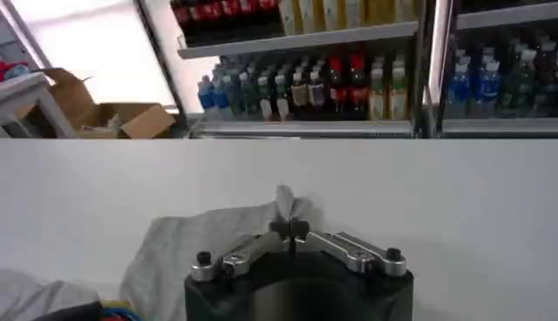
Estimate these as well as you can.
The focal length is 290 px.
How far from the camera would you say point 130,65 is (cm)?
212.7 cm

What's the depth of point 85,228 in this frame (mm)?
266 mm

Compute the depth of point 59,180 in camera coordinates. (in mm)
351 mm

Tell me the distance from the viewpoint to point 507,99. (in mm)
850 mm

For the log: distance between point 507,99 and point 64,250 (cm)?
108.5 cm

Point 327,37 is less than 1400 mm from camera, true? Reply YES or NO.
YES

